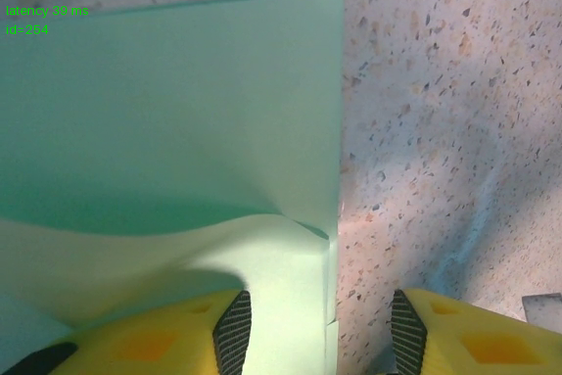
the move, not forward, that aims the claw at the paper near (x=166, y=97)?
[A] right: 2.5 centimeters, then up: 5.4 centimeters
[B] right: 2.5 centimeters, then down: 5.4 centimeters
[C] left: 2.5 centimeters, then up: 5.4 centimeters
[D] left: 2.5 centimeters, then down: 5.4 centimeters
C
